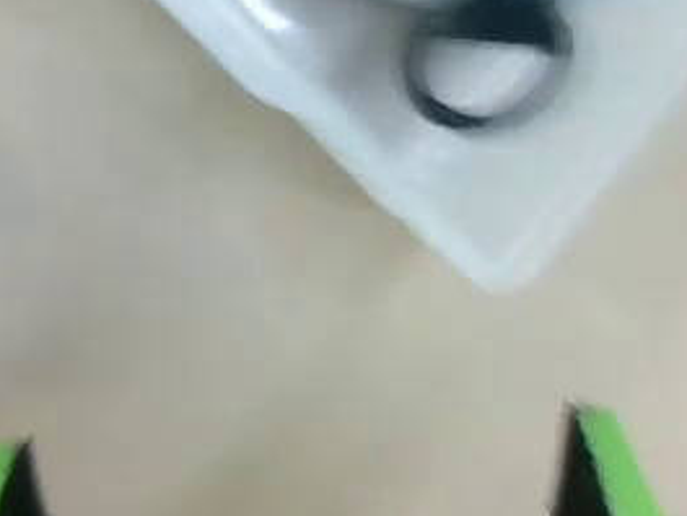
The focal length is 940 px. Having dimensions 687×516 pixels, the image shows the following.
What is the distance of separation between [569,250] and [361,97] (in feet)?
0.289

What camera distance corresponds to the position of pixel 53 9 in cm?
25.5

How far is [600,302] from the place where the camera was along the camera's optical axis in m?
0.314

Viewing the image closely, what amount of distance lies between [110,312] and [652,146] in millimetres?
189

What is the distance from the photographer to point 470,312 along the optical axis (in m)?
0.301

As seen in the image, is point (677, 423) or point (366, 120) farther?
point (677, 423)

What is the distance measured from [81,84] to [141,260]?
2.14 inches

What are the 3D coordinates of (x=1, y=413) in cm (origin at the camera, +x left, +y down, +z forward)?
(10.0, 4.8, 26.4)

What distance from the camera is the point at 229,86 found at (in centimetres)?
27.2

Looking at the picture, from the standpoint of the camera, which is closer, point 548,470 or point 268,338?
point 268,338

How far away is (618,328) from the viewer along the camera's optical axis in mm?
318

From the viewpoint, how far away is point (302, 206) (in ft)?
0.926

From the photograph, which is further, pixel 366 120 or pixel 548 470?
pixel 548 470

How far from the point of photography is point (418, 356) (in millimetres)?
298

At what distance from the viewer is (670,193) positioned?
1.042 ft

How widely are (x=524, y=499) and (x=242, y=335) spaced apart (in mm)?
116

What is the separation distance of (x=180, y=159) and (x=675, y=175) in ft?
0.562

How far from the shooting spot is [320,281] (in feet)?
0.941

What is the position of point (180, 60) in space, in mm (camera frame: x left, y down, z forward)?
(47, -57, 267)

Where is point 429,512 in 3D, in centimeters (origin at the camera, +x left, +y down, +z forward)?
(-3.0, 8.5, 30.6)
